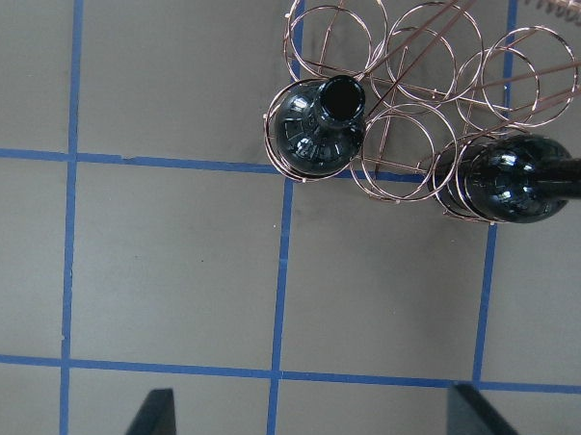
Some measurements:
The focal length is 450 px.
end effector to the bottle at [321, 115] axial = 0.108m
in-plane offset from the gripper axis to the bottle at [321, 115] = right by 0.014m, then up by 0.116m
